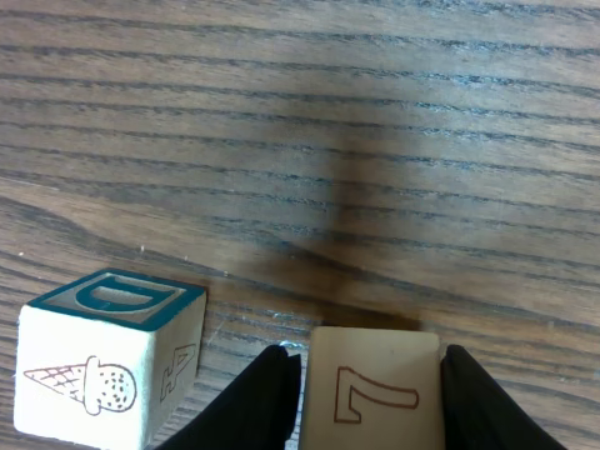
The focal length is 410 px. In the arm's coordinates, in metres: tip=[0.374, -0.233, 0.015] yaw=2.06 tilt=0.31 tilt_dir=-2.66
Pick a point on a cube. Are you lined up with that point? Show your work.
Cube: at (374, 389)
Spot straight below the gripper: (351, 369)
Gap right in the image: about 0.005 m
Gap up in the image: about 0.002 m
Image right, in the arm's axes = (cos(yaw), sin(yaw)) = (cos(2.06), sin(2.06)) = (-0.470, 0.883)
Image up, in the arm's axes = (-sin(yaw), cos(yaw)) = (-0.883, -0.470)
Move = gap right * image right + gap up * image up = 0.005 * (-0.470, 0.883) + 0.002 * (-0.883, -0.470) = (-0.004, 0.003) m
Goal = tip + move = (0.374, -0.233) + (-0.004, 0.003) = (0.370, -0.230) m
Length of the move = sqrt((-0.004)^2 + 0.003^2) = 0.005 m
Lined up (within 0.02 m)? 0.005 < 0.02, so yes
